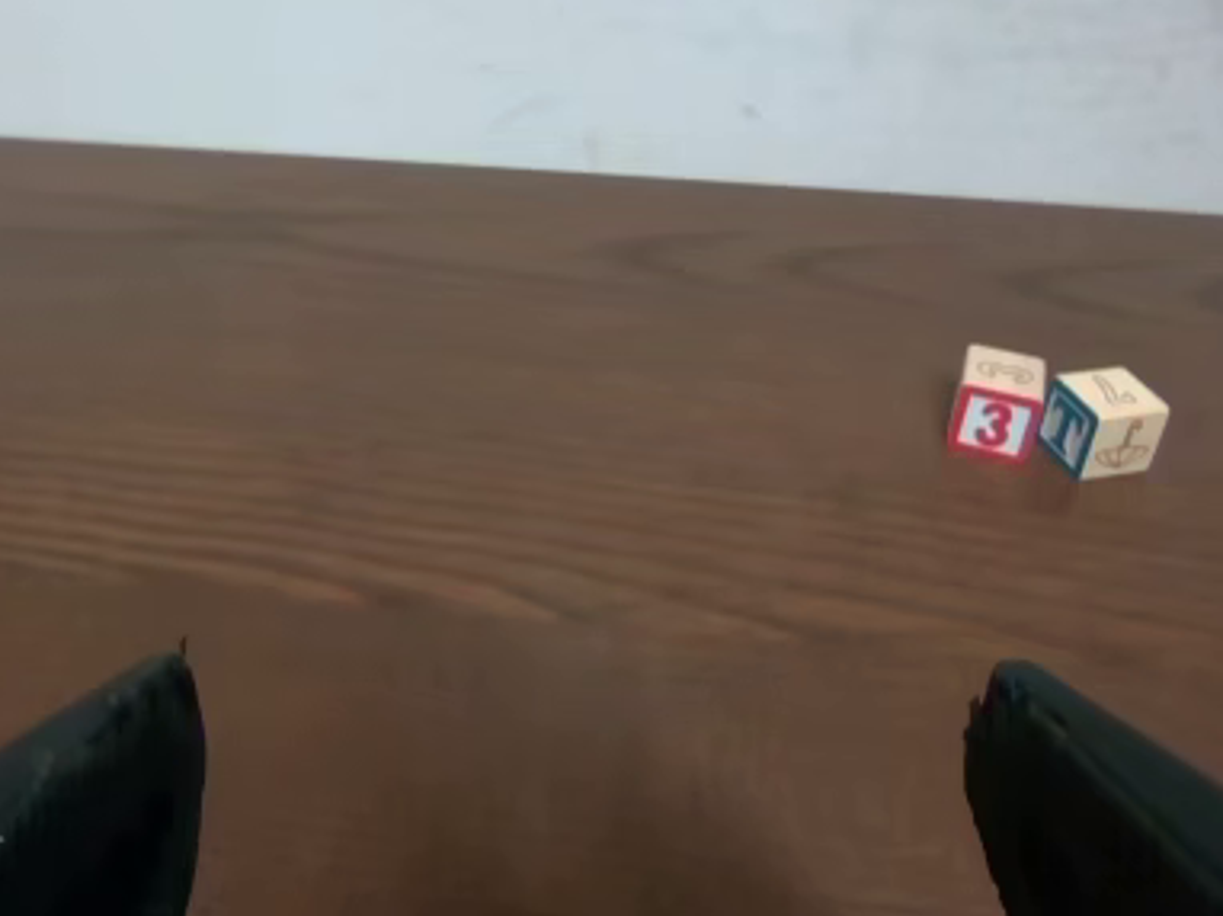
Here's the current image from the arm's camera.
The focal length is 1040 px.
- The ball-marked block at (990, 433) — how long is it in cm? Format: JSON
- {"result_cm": 4}
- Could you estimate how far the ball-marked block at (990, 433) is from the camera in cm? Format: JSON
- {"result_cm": 40}
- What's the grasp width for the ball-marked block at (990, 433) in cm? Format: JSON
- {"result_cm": 3}
